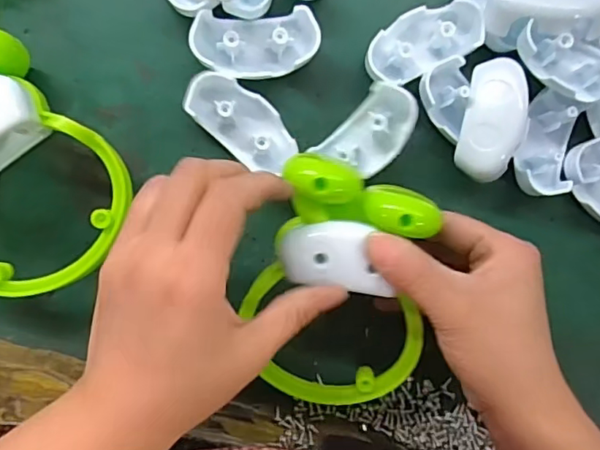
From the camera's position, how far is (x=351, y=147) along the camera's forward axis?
31.6cm

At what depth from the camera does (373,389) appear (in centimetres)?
29.3

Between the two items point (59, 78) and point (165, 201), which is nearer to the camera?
point (165, 201)

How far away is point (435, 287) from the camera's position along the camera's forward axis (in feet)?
0.812

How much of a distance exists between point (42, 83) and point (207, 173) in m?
0.143

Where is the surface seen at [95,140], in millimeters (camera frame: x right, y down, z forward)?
(-105, -43, 283)

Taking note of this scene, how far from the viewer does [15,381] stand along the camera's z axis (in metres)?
0.308

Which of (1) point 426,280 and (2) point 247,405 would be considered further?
(2) point 247,405

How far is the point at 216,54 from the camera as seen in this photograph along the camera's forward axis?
30.9 centimetres

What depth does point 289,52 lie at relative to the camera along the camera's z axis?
31.5 cm

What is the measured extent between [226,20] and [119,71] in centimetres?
6.7

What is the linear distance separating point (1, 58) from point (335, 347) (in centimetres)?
23.6

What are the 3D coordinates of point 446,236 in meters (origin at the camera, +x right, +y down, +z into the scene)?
(0.078, 0.006, 0.288)

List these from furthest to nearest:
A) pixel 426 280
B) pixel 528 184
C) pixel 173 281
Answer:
1. pixel 528 184
2. pixel 426 280
3. pixel 173 281

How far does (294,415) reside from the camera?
12.59 inches

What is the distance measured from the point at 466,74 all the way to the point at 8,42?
24.3 centimetres

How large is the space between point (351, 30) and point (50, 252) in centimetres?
21.5

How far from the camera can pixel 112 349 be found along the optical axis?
0.742 ft

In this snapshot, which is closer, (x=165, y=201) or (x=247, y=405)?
(x=165, y=201)

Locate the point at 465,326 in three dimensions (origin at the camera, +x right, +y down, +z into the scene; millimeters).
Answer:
(76, 46, 244)

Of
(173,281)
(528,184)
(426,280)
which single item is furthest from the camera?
(528,184)

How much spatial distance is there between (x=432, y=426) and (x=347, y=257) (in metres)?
0.138

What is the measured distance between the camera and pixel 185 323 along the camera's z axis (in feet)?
0.701
